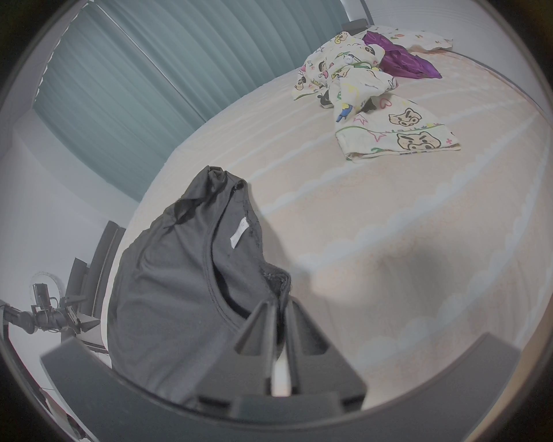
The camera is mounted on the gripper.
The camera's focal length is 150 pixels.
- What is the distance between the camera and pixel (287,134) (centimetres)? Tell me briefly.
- 23.8 cm.
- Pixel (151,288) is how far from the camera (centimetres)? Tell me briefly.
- Depth: 17.7 cm.
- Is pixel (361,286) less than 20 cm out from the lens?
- Yes.
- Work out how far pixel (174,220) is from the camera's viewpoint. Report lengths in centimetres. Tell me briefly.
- Estimated at 22.3 cm.
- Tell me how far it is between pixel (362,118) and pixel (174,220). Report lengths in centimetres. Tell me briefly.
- Roughly 31.9 cm.
